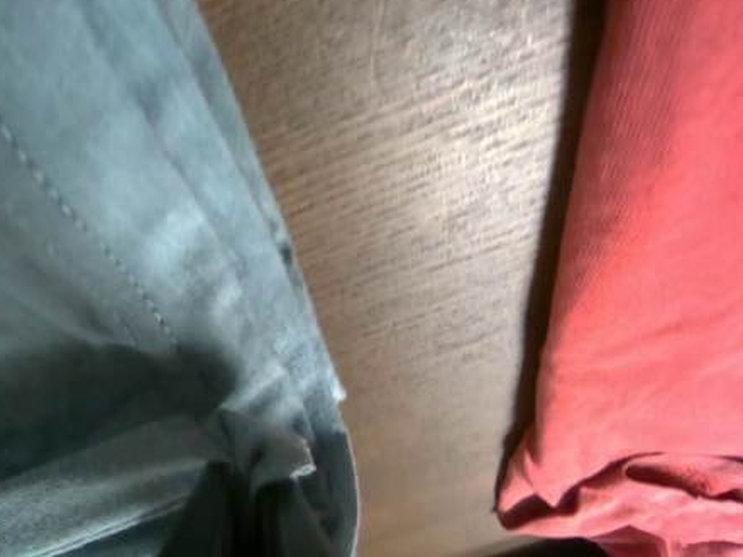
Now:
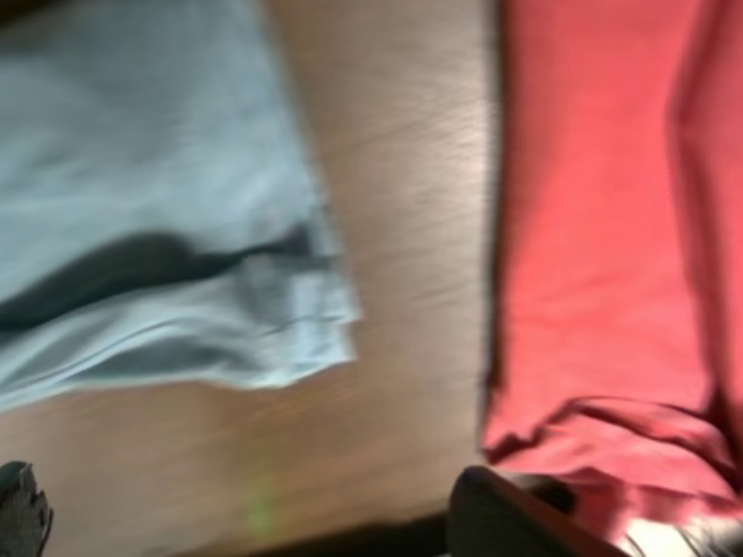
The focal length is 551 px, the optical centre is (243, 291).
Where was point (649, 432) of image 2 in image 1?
[704, 489]
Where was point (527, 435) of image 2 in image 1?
[556, 499]
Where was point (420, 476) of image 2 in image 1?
[422, 540]
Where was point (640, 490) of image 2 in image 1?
[682, 547]
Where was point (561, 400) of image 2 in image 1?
[606, 458]
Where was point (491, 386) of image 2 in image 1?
[514, 445]
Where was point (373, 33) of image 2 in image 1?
out of view
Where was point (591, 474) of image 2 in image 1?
[629, 534]
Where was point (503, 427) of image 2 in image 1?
[526, 490]
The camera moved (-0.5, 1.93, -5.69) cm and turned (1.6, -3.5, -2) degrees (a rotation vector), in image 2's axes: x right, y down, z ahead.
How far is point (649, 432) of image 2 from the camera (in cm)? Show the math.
In image 1: (704, 489)
Lens distortion: small
Corrected for the turn = (704, 489) rotated by (-1.6, 3.5, 2) degrees = (762, 536)
Shift in x = 762 − 649 = 113 px
Pixels from centre = 762 − 243 = 519 px
Depth = (focal length × move right − pixels from centre × move ahead) ÷ shift = (551 × (-0.5) − 519 × (-5.69)) ÷ 113 = (-275.5 − (-2953.11)) ÷ 113 = 2677.61 ÷ 113 = 23.7 cm
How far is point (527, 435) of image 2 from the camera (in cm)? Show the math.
In image 1: (556, 499)
Lens distortion: small
Corrected for the turn = (556, 499) rotated by (-1.6, 3.5, 2) degrees = (598, 537)
Shift in y = 537 − 435 = 102 px
Pixels from centre = 537 − 291 = 246 px
Depth = (focal length × move down − pixels from centre × move ahead) ÷ shift = (551 × 1.93 − 246 × (-5.69)) ÷ 102 = (1063.43 − (-1399.74)) ÷ 102 = 2463.17 ÷ 102 = 24.1 cm
